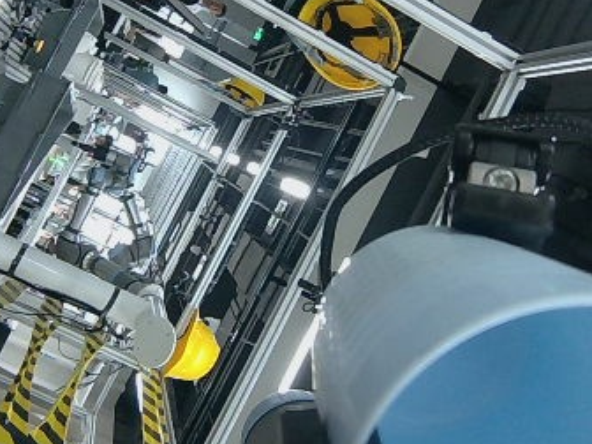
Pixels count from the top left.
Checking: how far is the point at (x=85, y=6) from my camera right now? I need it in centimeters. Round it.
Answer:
Around 226 cm.
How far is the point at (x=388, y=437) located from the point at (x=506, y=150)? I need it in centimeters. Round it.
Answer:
Around 8 cm.
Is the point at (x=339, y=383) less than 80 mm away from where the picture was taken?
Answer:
No.
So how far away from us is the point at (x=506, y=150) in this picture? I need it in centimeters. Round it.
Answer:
Around 23 cm.
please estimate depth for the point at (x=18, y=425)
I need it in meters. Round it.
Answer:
Around 1.91 m.
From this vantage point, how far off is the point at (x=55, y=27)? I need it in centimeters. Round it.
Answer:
Around 219 cm.
